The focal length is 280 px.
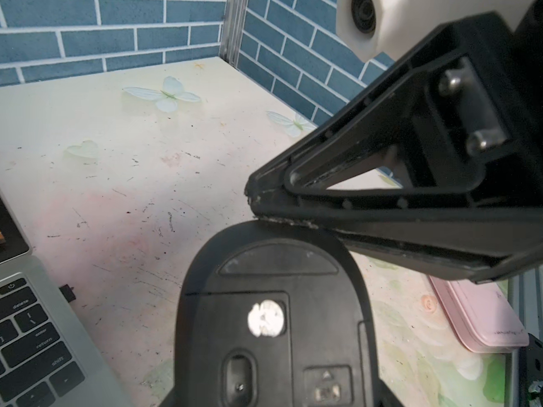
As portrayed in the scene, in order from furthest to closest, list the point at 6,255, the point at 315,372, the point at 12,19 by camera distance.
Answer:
1. the point at 12,19
2. the point at 6,255
3. the point at 315,372

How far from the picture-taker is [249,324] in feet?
0.221

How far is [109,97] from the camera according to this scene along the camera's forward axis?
1.412 feet

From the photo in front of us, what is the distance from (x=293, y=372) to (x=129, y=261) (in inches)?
9.85

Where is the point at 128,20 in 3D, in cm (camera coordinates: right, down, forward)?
(-23.7, -28.2, 49.2)

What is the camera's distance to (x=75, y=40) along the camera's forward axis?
44.5 centimetres

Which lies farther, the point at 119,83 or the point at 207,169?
the point at 119,83

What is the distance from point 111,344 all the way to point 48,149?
0.773 feet

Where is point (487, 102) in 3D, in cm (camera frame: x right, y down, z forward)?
(5.5, -2.4, 7.1)

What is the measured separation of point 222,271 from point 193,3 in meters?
0.639

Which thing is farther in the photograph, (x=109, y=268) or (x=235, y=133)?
(x=235, y=133)

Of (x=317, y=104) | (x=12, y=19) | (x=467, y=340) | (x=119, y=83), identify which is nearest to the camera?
(x=467, y=340)

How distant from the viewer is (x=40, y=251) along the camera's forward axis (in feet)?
0.829

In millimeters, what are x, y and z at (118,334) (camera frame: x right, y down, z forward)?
(-126, 102, 226)

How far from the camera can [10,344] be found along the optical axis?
0.647ft

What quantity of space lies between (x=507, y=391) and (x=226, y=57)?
2.472 feet

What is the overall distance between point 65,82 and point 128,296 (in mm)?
336

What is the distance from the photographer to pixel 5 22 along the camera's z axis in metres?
0.375

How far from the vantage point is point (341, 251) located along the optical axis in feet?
0.259

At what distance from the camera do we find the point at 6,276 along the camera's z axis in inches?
8.94

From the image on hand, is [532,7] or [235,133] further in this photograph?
[235,133]

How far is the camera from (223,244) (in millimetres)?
76
